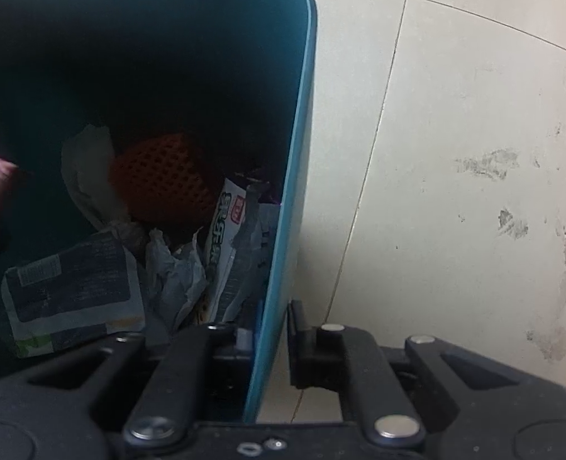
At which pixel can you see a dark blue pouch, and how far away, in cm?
[72,281], 28.3 cm

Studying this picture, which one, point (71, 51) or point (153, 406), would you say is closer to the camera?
point (153, 406)

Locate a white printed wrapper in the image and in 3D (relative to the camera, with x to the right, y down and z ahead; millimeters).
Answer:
(228, 244), at (-37, 10, 284)

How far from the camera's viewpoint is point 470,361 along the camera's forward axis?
8.2 centimetres

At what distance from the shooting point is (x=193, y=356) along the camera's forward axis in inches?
3.42

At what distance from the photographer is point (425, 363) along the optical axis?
0.262ft

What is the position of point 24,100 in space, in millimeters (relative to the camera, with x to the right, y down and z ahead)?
(-164, -81, 217)

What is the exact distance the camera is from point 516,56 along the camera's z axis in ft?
1.444

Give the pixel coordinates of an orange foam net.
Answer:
(164,177)

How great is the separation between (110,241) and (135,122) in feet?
0.315

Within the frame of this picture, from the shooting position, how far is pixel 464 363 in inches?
3.22

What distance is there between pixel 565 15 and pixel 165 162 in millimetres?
613

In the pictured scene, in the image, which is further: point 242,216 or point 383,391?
point 242,216

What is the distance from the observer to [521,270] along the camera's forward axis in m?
0.366

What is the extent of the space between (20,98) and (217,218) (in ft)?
0.523

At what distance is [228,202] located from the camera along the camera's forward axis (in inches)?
10.93

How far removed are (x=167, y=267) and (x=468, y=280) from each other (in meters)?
0.273

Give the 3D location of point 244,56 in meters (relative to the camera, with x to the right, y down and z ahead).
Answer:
(-0.018, -0.080, 0.179)

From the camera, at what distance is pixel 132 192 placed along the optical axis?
31.0cm

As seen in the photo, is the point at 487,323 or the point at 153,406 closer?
the point at 153,406
